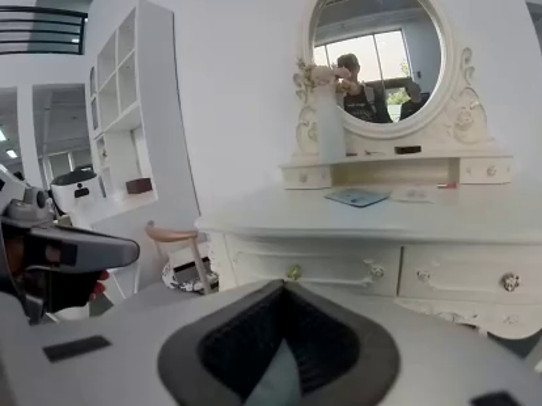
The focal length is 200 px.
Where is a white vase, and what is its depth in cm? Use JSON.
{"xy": [329, 117], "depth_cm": 58.7}
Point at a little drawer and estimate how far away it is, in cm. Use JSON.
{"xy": [355, 266], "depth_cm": 34.6}
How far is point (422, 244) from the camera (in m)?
0.29
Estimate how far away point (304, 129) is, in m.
0.71
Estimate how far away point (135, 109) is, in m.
0.84
